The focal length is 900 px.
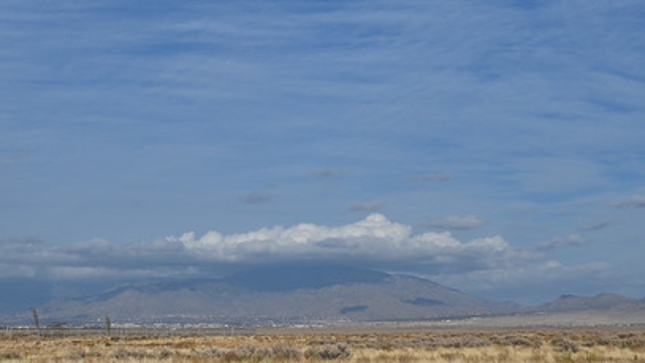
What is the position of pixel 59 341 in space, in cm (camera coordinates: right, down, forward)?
(-1941, 1189, 6519)

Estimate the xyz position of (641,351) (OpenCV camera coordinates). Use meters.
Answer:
(15.16, 8.17, 47.09)

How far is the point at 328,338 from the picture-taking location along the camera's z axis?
80.4 metres

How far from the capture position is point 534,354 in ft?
142

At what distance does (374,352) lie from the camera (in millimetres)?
44445

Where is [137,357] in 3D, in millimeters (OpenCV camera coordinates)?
(-8390, 7940, 40291)

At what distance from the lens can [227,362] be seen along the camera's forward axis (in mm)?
37600

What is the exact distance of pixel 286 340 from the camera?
244ft

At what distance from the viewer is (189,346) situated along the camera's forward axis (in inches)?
2244

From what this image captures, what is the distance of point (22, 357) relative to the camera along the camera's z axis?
129 ft

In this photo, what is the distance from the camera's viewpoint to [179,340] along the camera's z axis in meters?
73.1

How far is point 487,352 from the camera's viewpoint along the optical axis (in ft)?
144
